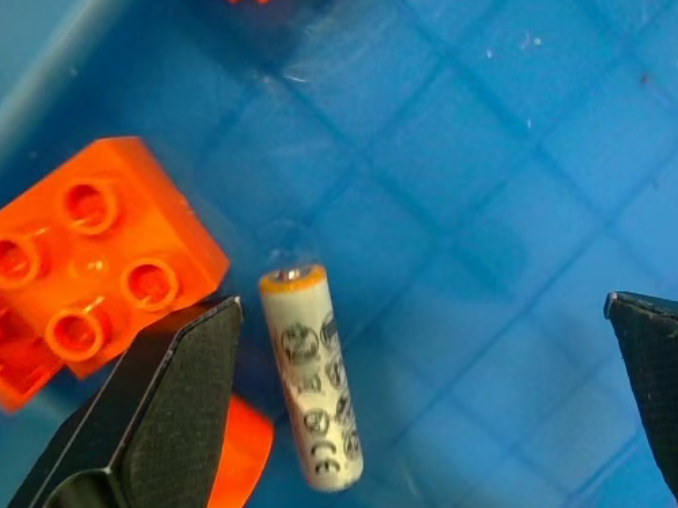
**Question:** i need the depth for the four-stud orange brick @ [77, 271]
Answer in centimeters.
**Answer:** 8.9

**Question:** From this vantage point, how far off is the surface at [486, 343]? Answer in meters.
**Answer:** 0.129

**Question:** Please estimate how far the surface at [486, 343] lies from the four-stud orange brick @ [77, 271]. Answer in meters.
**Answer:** 0.091

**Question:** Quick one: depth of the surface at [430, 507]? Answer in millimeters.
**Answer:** 139

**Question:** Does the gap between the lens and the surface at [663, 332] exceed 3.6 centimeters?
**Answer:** Yes.

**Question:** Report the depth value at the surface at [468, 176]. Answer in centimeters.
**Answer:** 11.8

